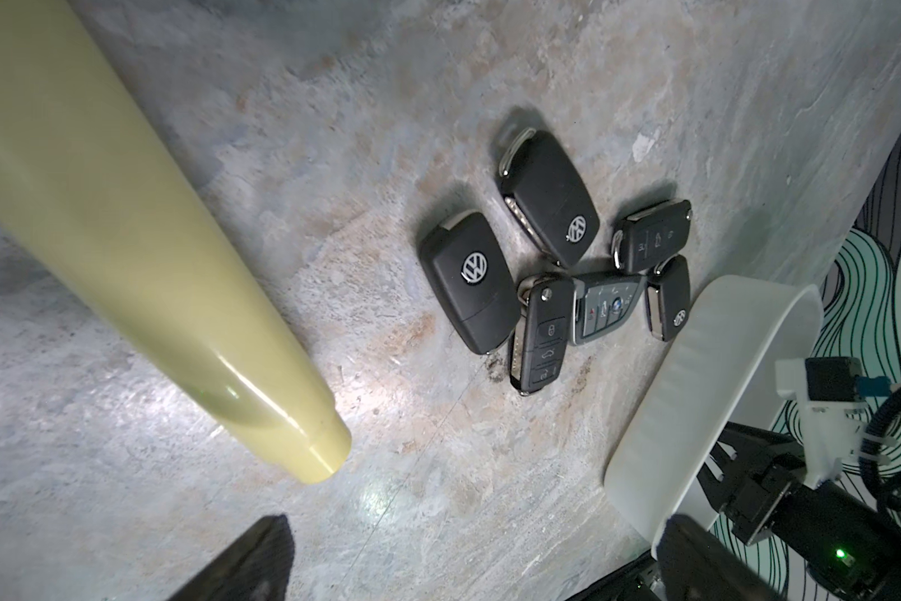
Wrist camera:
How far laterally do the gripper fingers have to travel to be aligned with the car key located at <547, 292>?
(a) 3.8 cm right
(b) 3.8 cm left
(a)
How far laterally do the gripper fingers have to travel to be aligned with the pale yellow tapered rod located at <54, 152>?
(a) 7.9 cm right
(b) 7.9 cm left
(b)
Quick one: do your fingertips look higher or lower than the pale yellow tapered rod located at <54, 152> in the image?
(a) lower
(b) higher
(a)
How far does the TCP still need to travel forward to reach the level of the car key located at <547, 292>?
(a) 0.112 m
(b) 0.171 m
(a)
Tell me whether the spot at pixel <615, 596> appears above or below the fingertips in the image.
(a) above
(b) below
(b)
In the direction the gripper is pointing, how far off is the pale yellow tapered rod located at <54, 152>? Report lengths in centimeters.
1.4 cm
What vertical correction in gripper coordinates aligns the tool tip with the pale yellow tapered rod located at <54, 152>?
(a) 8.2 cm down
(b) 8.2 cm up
(b)
